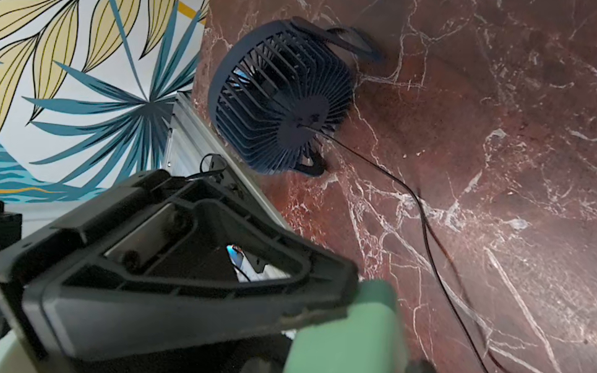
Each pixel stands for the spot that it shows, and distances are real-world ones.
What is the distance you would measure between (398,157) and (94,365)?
0.303 meters

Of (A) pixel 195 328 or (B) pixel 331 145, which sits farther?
(B) pixel 331 145

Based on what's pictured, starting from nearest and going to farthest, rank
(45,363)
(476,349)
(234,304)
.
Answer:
(234,304) → (45,363) → (476,349)

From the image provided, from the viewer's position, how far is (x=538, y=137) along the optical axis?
279mm

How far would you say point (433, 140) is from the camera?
1.150 ft

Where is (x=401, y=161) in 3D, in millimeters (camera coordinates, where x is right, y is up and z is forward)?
(98, 23, 381)

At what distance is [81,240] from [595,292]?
0.288m

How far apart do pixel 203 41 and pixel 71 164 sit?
329 millimetres

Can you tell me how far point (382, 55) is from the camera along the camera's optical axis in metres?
0.391

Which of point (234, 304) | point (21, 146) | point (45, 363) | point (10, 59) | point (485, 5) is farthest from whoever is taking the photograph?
point (21, 146)

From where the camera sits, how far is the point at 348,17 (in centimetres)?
42.8

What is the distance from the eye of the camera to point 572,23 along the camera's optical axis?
25.4 centimetres

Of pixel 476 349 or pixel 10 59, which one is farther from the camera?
pixel 10 59

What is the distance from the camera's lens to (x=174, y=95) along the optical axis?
0.824m

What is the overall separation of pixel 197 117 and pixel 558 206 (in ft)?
2.009

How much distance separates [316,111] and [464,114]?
5.28 inches

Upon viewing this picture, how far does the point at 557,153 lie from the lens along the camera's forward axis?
0.883 ft

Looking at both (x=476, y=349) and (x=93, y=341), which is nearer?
(x=93, y=341)

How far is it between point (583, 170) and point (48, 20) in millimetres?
735

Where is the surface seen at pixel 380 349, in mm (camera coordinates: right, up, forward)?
(19, -33, 95)

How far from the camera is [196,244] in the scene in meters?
0.150

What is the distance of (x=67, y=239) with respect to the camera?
5.53 inches

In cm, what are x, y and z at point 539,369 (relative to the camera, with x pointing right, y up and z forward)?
(17.1, -11.9, 29.1)
